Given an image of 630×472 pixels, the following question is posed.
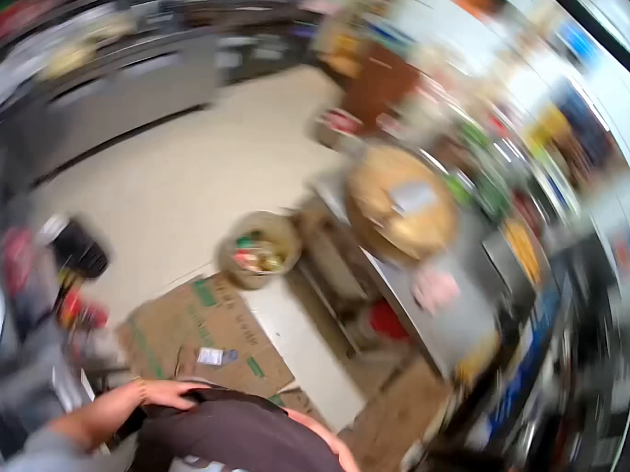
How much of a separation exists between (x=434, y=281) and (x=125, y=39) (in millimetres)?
1759

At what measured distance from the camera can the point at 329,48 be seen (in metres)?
1.83

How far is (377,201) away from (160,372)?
1223mm

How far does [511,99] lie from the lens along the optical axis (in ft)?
4.22

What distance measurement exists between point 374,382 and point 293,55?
2.29m

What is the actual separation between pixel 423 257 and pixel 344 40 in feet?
5.85

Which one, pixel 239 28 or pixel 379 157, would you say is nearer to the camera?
pixel 379 157

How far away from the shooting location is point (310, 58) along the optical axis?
6.350 ft

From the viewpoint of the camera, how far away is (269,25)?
1.60 metres

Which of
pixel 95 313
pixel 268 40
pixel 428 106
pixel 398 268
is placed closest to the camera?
pixel 398 268

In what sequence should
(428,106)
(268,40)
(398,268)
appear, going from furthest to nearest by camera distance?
(268,40) → (428,106) → (398,268)

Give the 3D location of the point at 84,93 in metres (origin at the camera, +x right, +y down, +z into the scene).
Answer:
(-1.131, -0.744, 0.923)

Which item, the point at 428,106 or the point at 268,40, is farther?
the point at 268,40

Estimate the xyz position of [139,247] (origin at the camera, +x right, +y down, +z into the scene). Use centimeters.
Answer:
(-98.8, 6.0, 137.1)

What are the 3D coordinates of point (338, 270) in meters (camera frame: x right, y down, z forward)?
(0.097, 0.143, 1.161)

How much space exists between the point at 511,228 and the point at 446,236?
0.45m

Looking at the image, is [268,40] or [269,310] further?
[268,40]

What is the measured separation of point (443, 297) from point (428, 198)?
1.014 ft

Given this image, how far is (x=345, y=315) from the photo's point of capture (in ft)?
4.12

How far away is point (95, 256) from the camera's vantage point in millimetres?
1059

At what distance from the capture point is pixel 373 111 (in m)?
1.71

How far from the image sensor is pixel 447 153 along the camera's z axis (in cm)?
110.2

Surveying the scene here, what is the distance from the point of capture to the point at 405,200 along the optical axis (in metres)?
0.80
